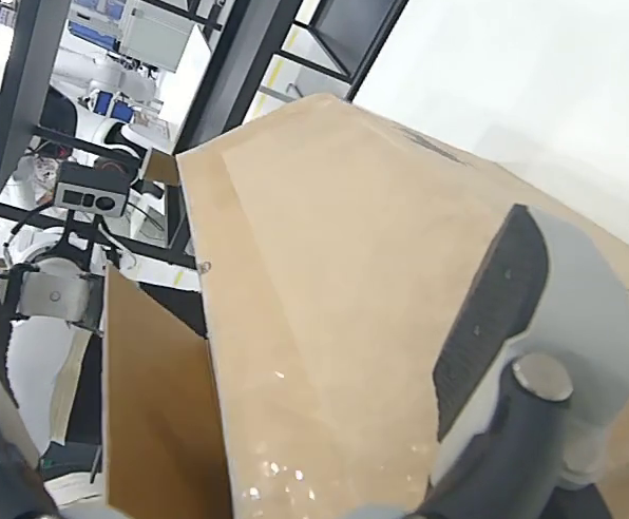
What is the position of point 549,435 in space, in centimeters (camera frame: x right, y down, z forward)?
(3.1, 2.4, 7.7)

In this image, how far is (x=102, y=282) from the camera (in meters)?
0.436

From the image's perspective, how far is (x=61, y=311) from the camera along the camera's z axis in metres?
0.430

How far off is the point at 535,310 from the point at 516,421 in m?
0.018

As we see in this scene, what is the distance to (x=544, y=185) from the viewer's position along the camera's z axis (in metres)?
0.394

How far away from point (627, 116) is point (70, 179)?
431 millimetres

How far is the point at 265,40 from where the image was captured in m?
0.711

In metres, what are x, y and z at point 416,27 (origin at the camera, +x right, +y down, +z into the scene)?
(0.119, -0.266, 0.589)

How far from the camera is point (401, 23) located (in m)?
0.620

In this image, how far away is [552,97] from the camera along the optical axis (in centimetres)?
40.3

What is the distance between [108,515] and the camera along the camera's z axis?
0.212 feet

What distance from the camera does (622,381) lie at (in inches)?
3.31

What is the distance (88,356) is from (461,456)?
92.7 centimetres

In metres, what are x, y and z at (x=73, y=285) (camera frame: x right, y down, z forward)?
(-0.211, 0.029, 0.426)

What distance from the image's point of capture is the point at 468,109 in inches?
19.11
